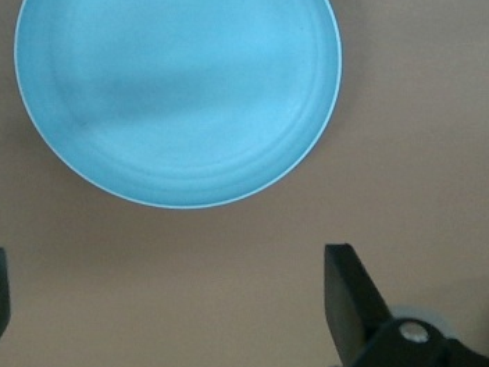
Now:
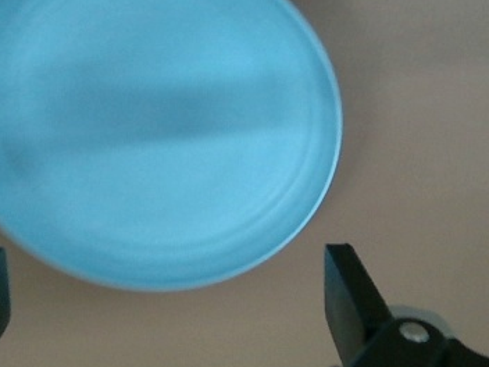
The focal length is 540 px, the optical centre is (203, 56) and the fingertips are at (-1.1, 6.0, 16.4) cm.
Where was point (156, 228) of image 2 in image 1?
[181, 161]
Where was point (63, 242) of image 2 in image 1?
[104, 174]
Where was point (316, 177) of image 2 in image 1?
[318, 110]
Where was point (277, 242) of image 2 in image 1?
[282, 170]
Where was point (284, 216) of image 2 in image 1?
[289, 148]
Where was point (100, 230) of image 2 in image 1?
[135, 163]
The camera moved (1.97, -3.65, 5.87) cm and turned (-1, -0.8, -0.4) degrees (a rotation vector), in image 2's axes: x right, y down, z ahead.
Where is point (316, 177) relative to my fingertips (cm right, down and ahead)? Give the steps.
Same point in image 1: (318, 110)
Lens distortion: small
Without the rotation = (318, 110) rotated by (1, 0.8, 0.4) degrees = (325, 101)
Shift in y = 101 - 177 = -76 px
Pixels from centre = 101 - 56 = 45 px
Depth = (focal length × move down - pixels from centre × move ahead) / shift = (540 × (-3.65) - 45 × 5.87) / (-76) = (-1971 - 264.15) / (-76) = -2235.15 / (-76) = 29.4 cm
Right of the camera = (x - centre x) × depth / focal length = (316 - 203) × 29.4 / 540 = 6.2 cm
Down from the camera = (y - centre y) × depth / focal length = (177 - 56) × 29.4 / 540 = 6.6 cm
Offset = (right, down, depth) - fingertips = (6.2, 6.6, 29.4) - (-1.1, 6.0, 16.4) = (7.3, 0.6, 13.0) cm
Would closing now pinch that exact spot? no
